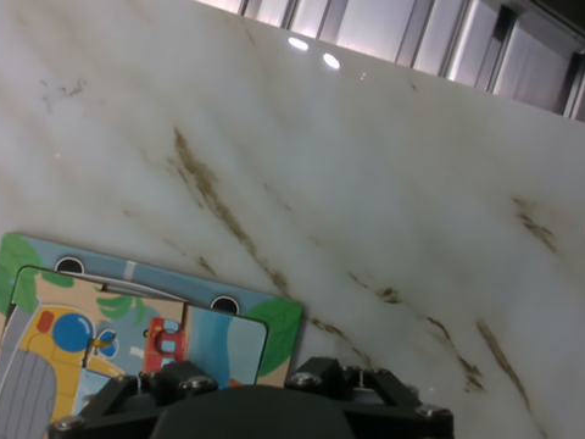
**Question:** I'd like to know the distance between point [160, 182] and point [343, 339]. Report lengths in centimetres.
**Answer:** That's roughly 11.7 centimetres.

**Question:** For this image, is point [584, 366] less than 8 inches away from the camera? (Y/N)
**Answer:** N

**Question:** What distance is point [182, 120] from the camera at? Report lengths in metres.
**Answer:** 0.265 metres.

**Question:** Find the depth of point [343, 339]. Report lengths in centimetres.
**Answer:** It's about 26.9 centimetres away.

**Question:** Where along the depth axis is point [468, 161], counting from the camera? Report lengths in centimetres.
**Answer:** Its depth is about 27.2 centimetres.

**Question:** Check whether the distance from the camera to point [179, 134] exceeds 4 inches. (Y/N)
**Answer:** Y

